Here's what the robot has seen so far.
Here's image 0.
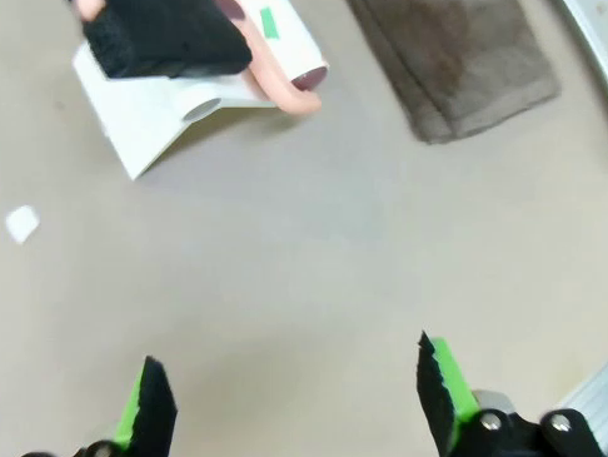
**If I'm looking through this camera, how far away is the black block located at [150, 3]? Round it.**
7 in

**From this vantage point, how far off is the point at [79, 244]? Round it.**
11 in

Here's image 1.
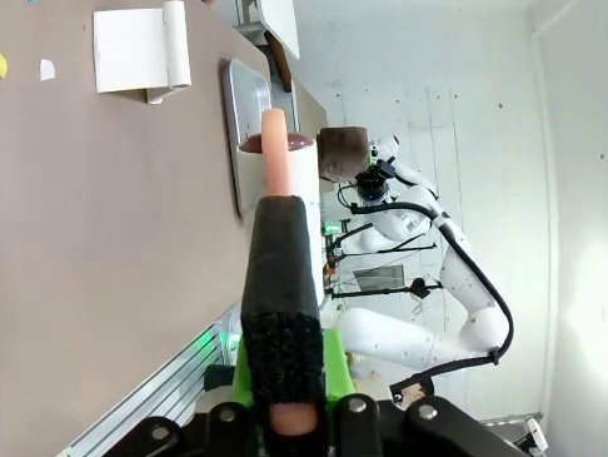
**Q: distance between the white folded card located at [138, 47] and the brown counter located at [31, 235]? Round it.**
10 in

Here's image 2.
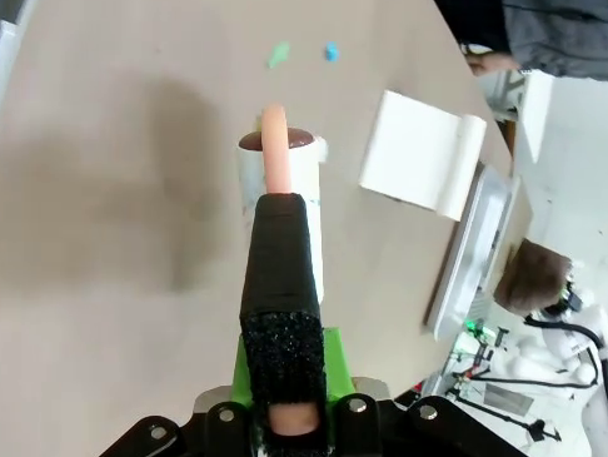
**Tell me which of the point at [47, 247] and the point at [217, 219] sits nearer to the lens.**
the point at [47, 247]

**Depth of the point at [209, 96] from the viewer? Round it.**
10 in

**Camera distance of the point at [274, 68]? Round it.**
12 in

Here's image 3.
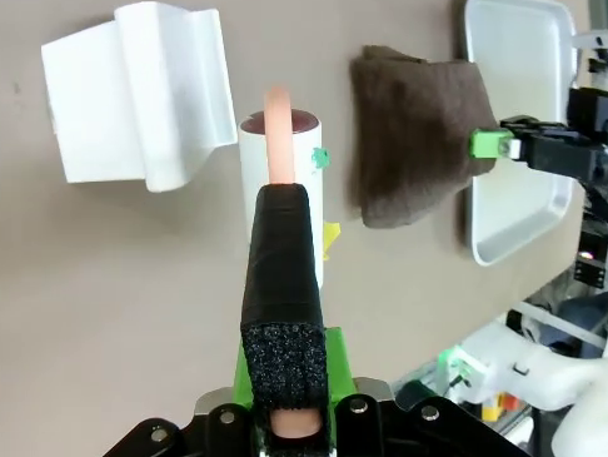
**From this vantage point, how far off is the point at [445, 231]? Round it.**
22 in

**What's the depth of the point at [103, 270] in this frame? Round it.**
13 in

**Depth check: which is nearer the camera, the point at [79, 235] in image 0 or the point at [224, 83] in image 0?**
the point at [224, 83] in image 0

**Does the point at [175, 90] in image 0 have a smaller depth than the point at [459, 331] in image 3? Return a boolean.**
true

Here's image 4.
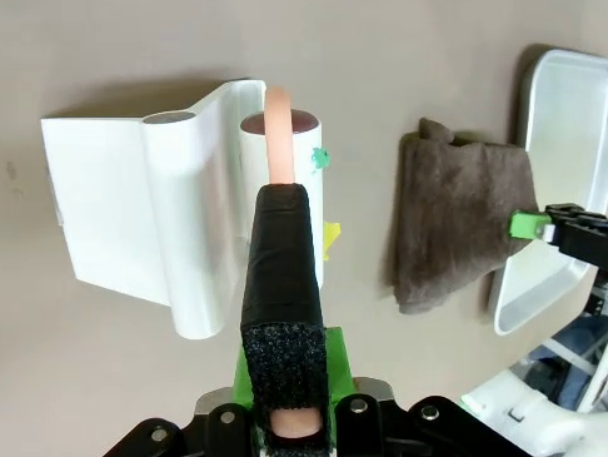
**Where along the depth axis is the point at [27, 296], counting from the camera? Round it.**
10 in

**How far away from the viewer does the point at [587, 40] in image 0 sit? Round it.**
15 in

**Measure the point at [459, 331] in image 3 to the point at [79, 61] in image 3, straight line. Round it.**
24 in

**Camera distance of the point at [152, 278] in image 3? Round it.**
14 in

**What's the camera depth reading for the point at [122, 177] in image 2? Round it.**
9 in

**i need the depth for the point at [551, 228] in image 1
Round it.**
149 in

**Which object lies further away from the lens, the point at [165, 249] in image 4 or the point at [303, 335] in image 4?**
the point at [165, 249] in image 4

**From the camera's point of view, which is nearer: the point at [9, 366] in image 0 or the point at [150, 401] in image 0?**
the point at [150, 401] in image 0

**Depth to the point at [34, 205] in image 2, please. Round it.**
8 in

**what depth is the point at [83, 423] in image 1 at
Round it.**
15 in

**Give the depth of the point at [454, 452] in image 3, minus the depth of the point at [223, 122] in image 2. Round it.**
-8 in

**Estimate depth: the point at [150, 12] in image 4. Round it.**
9 in

